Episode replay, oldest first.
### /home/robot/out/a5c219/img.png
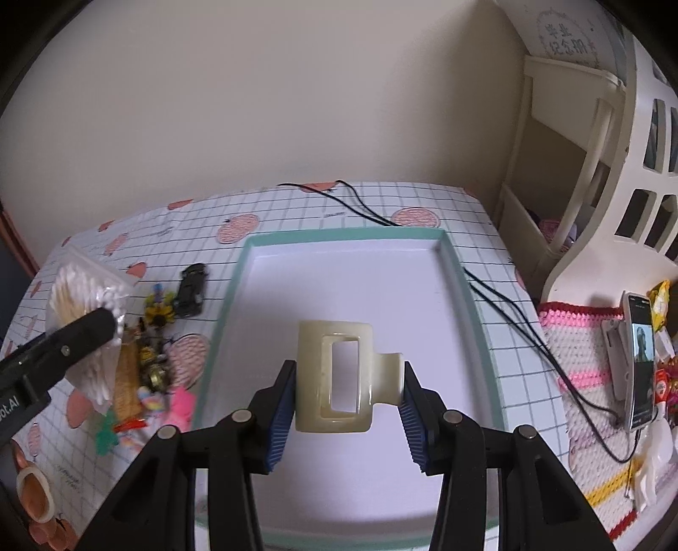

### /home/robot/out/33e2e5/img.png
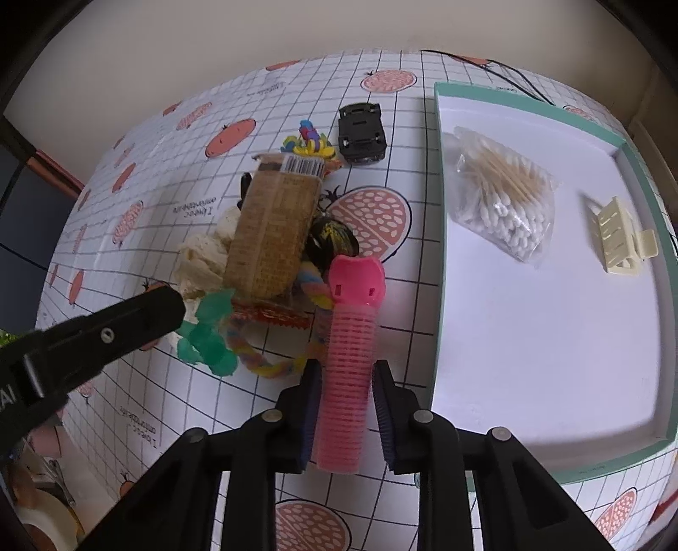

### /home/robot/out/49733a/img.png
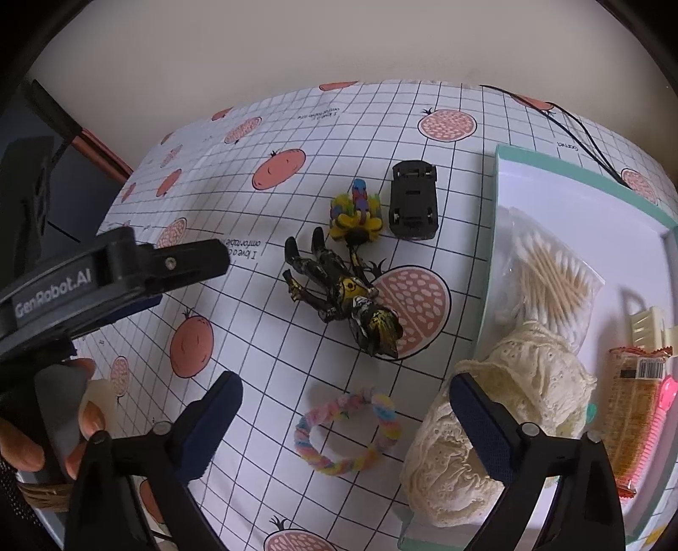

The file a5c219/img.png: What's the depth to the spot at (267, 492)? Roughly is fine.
6 inches.

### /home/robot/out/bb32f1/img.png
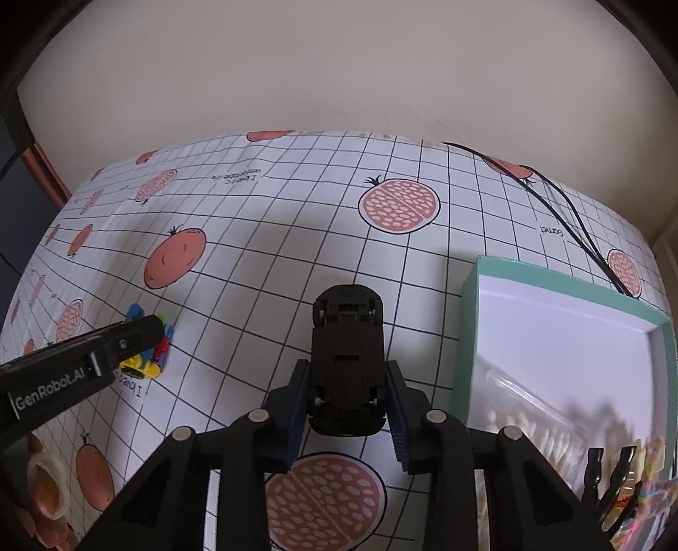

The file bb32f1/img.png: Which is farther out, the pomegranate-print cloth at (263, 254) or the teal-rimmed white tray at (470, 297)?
The pomegranate-print cloth.

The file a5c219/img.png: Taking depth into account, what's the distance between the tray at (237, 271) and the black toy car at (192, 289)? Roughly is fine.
2 inches.

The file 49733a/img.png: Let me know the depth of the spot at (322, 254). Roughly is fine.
7 inches.

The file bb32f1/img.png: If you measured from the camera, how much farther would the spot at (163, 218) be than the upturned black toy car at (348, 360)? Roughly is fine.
4 inches.

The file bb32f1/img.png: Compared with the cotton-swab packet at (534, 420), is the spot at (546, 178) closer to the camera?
No.

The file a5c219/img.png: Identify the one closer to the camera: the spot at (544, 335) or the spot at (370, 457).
The spot at (370, 457).

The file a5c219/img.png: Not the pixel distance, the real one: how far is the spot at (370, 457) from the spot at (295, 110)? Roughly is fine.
19 inches.

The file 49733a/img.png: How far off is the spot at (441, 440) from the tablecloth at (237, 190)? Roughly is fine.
12 inches.

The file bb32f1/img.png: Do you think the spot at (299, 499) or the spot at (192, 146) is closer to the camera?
The spot at (299, 499).

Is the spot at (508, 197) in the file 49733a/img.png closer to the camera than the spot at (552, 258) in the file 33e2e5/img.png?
No.

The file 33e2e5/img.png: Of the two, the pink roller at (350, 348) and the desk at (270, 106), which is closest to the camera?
The pink roller.

